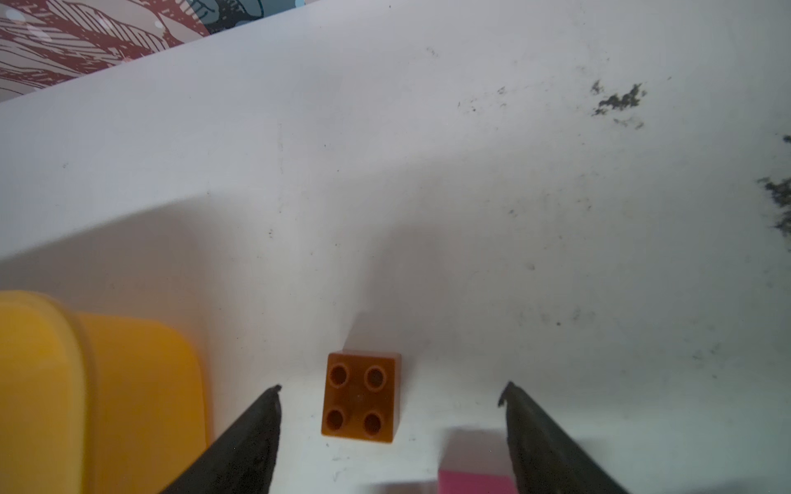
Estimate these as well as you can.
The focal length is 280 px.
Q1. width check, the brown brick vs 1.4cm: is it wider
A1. yep

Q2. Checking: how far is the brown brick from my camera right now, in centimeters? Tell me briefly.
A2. 12.0cm from the camera.

